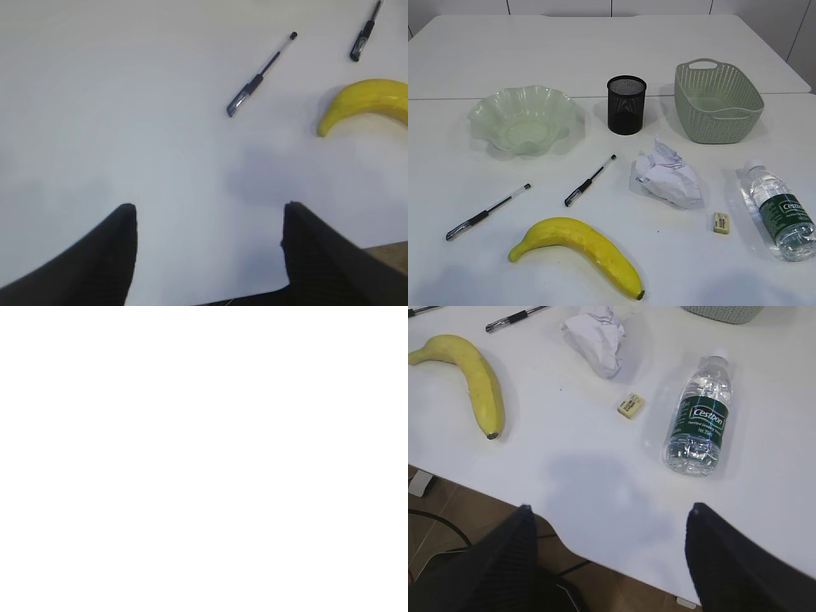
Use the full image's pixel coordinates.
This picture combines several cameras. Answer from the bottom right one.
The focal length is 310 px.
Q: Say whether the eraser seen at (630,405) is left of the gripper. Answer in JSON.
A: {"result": false}
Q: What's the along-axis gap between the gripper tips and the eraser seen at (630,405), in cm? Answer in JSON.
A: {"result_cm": 30}
